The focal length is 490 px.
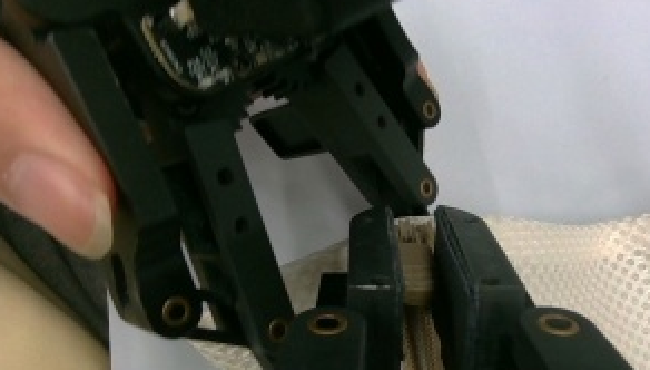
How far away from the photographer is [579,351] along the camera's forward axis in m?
0.062

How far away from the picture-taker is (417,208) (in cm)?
13.1

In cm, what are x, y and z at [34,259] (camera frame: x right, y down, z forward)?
(-14.8, 3.9, 26.0)

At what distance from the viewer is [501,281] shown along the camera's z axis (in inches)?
2.95

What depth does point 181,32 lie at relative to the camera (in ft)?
0.280

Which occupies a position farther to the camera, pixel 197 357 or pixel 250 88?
pixel 197 357

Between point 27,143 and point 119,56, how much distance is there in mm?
21

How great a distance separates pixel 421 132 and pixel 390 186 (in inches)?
0.81

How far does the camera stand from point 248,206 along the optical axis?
0.092 m

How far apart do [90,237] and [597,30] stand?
20.0 centimetres

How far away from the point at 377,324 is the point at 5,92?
6.8 cm

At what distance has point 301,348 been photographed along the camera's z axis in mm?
69

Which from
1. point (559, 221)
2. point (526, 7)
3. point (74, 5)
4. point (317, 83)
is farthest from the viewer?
point (526, 7)

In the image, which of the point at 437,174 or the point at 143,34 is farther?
the point at 437,174

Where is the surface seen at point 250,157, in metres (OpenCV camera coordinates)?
(-0.028, -0.010, 0.192)

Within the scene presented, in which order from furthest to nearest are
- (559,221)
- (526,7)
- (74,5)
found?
1. (526,7)
2. (559,221)
3. (74,5)

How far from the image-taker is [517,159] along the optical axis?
0.177 meters

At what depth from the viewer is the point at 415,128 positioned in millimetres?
139

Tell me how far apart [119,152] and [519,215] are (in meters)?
0.137

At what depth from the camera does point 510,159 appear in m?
0.177

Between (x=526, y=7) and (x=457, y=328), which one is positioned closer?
(x=457, y=328)

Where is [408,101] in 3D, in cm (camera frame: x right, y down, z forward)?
(2.3, -2.2, 13.0)

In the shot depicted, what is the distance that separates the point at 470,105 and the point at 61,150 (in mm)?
149
